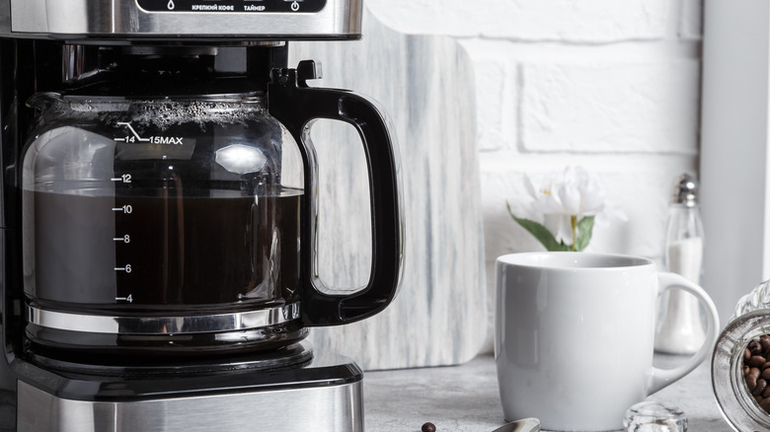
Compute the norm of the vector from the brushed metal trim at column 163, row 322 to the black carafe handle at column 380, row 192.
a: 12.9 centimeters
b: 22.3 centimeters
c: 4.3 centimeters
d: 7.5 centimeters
a
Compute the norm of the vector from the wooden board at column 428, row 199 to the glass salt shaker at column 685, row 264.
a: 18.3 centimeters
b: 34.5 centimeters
a
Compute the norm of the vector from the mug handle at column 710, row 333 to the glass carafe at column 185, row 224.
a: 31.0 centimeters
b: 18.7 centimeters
a
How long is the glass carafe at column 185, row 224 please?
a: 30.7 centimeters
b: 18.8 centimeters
b
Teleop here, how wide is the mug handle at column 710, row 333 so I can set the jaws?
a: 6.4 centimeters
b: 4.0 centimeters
b
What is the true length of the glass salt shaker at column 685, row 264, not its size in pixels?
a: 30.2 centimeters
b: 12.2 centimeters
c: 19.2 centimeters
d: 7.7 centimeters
b
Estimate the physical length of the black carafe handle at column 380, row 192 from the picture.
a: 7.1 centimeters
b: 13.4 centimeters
b
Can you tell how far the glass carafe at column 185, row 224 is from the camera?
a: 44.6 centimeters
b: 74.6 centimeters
b
